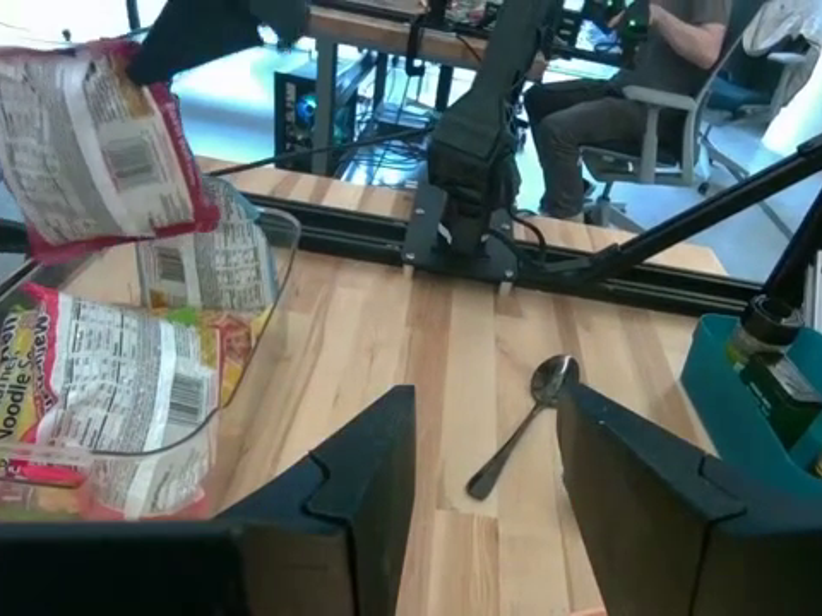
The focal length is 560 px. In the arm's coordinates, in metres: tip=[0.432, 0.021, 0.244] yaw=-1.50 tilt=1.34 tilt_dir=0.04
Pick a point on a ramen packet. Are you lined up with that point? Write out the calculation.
Ramen packet: pixel (83, 129)
Going straight down, the gripper lands: below the image
Gap right in the image ≈ -0.207 m
Gap up in the image ≈ 0.223 m
Image right, in the arm's axes = (cos(yaw), sin(yaw)) = (cos(-1.50), sin(-1.50)) = (0.071, -0.997)
Image up, in the arm's axes = (-sin(yaw), cos(yaw)) = (0.997, 0.071)
Move = gap right × image right + gap up × image up = -0.207 × (0.071, -0.997) + 0.223 × (0.997, 0.071) = (0.208, 0.222) m
New position = tip + move = (0.432, 0.021) + (0.208, 0.222) = (0.640, 0.243) m
Distance to move = √(0.208² + 0.222²) = 0.304 m
Lined up (within 0.02 m)? 0.304 ≥ 0.02, so no
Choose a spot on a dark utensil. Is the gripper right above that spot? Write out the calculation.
Dark utensil: pixel (553, 370)
Going straight down, the gripper lands: below the image
Gap right in the image ≈ 0.116 m
Gap up in the image ≈ 0.302 m
Image right, in the arm's axes = (cos(yaw), sin(yaw)) = (cos(-1.50), sin(-1.50)) = (0.071, -0.997)
Image up, in the arm's axes = (-sin(yaw), cos(yaw)) = (0.997, 0.071)
Move = gap right × image right + gap up × image up = 0.116 × (0.071, -0.997) + 0.302 × (0.997, 0.071) = (0.309, -0.094) m
New position = tip + move = (0.432, 0.021) + (0.309, -0.094) = (0.741, -0.073) m
Distance to move = √(0.309² + (-0.094)²) = 0.323 m
Lined up (within 0.02 m)? 0.323 ≥ 0.02, so no
